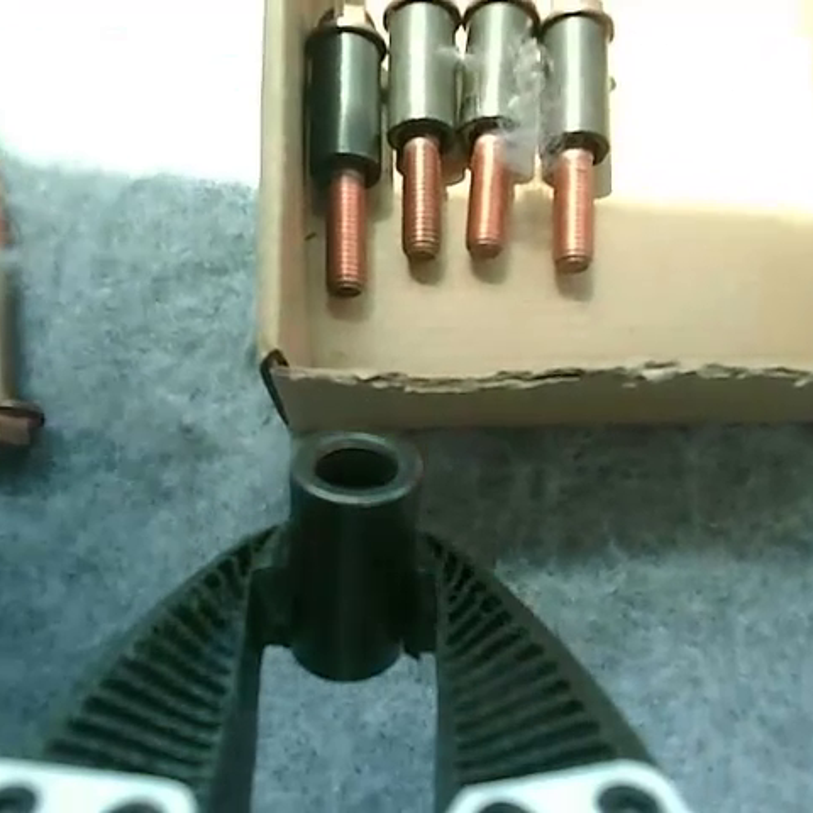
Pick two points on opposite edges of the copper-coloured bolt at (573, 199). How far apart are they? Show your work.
Actual size: about 3.0 cm
Edges: (573, 149), (573, 271)
Size in the image = 271 - 149 = 122 px
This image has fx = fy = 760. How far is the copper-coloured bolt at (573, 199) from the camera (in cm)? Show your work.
Depth = focal length * actual size / size in the image = 760 * 3.0 / 122 = 18.7 cm
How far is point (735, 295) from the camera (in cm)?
19.4
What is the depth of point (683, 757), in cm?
16.5
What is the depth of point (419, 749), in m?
0.163
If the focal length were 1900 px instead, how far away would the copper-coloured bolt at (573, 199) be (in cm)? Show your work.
Depth = focal length * actual size / size in the image = 1900 * 3.0 / 122 = 46.7 cm
